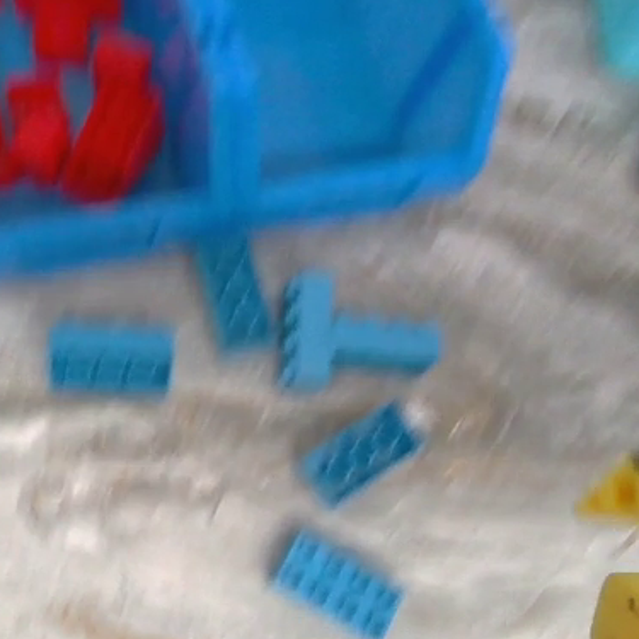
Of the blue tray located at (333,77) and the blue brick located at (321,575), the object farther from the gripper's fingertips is the blue tray.
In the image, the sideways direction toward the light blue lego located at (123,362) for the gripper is left.
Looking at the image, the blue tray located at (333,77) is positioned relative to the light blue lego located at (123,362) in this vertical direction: up.
